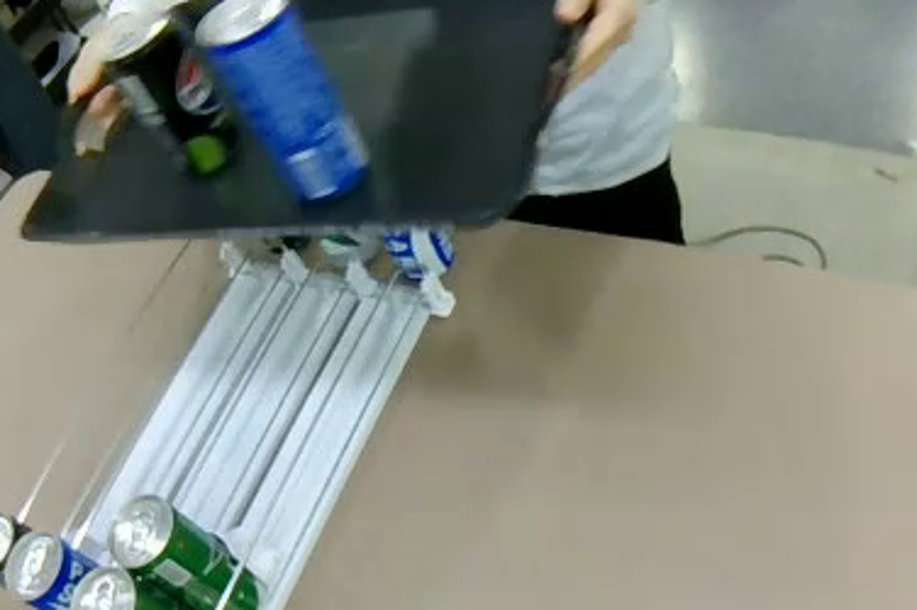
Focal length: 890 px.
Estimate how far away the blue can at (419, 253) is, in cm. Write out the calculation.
Real span ≈ 5.2 cm
Endpoints: (391, 253), (452, 253)
Span in pixels = 452 − 391 = 61 px
Distance from the camera = focal length × real span ÷ span in pixels = 890 × 5.2 ÷ 61 = 75.9 cm
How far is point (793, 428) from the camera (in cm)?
59.5
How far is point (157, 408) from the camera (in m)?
0.770
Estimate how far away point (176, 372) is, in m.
0.793
